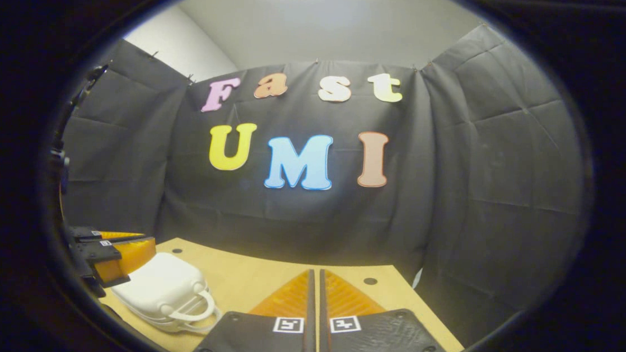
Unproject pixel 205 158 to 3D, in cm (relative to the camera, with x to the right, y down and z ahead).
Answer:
(-64.3, -13.3, 93.3)

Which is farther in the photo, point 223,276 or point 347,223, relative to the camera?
point 347,223

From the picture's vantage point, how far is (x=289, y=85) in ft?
3.096

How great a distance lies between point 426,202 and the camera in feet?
2.423

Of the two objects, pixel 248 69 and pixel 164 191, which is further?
pixel 248 69

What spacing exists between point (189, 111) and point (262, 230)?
1111mm

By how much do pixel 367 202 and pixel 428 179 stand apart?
34.3cm

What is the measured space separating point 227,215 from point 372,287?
31.48 inches

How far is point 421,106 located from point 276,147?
85.2cm

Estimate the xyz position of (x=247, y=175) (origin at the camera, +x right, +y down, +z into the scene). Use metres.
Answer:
(-0.339, -0.007, 0.888)

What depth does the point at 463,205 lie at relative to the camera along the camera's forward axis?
1.795 ft

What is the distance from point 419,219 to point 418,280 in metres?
0.396

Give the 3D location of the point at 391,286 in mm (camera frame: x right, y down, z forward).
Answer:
(276, 435, 470)

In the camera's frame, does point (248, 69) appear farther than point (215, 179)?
Yes

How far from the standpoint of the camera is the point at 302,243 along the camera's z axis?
0.807 meters

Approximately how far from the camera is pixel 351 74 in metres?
0.909

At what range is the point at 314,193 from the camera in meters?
0.837

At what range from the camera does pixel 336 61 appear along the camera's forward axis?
936 mm

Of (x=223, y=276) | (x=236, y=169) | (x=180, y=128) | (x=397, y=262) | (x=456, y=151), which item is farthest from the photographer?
(x=180, y=128)

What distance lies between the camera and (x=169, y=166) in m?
0.951

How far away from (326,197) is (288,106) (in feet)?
1.971

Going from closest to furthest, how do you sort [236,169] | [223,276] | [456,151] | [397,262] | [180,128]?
[223,276]
[456,151]
[397,262]
[236,169]
[180,128]

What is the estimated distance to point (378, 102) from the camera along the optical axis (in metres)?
0.866
